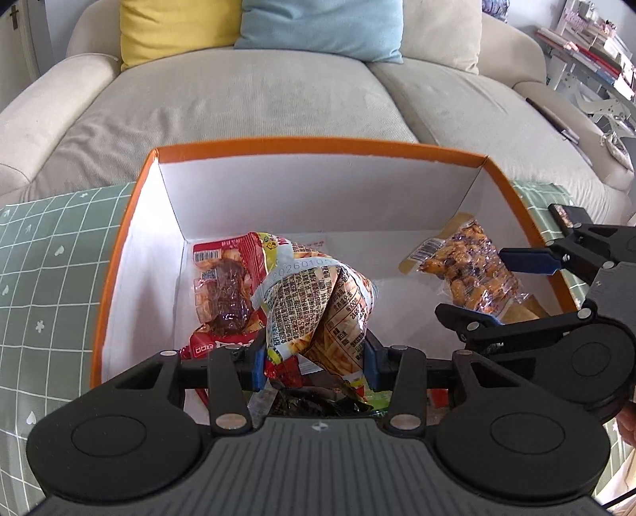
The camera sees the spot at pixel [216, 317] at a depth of 21.7 cm.
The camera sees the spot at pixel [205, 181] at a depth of 21.9 cm.
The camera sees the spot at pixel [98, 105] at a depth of 43.1 cm.
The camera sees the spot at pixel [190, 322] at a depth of 23.0 cm.
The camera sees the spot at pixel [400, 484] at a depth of 4.1 cm.
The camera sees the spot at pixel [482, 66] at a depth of 80.1 cm.
